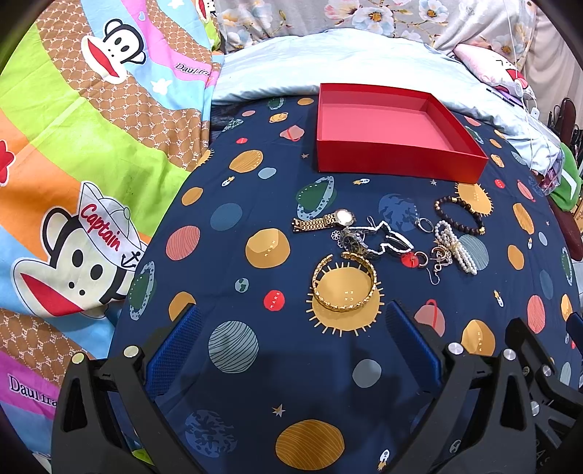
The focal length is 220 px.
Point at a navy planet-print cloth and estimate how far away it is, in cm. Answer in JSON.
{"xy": [284, 384], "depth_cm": 15.3}
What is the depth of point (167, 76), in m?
0.397
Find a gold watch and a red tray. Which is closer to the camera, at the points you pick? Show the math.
Gold watch: pixel (343, 218), depth ≈ 22.9 cm
Red tray: pixel (371, 129), depth ≈ 33.3 cm
Compare the depths: 22.9 < 33.3
Closer: gold watch
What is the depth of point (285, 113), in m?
0.398
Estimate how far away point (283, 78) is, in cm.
43.7
